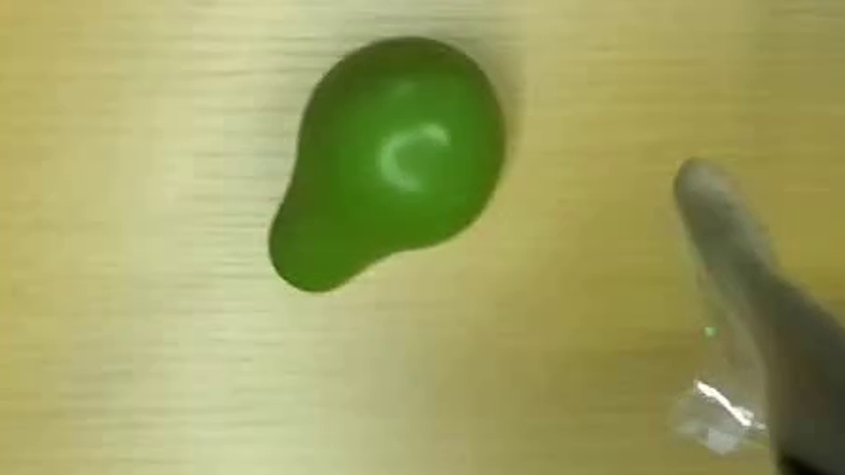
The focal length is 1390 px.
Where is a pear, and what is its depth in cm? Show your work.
Position in the image: (396, 154)
Edges: (365, 273), (431, 38)
Span in pixels = √((431 - 365)² + (273 - 38)²) = 244 px
True span ≈ 7.8 cm
Distance = focal length · true span / span in pixels = 1390 · 7.8 / 244 = 44.4 cm
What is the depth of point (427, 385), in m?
0.506
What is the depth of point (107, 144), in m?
0.474
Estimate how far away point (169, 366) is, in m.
0.495
